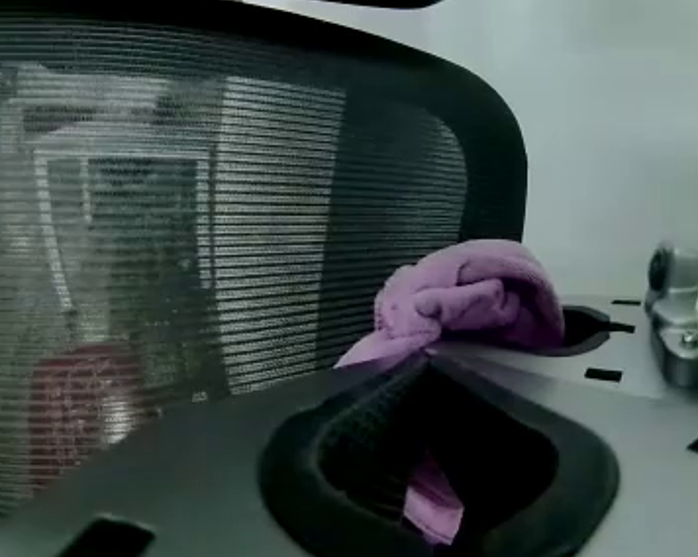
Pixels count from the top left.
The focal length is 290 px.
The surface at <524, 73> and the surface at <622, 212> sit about 17.5cm from each other.
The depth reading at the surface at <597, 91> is 16.9cm.
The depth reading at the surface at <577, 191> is 21.2cm.
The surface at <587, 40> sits 15.6cm from the camera.
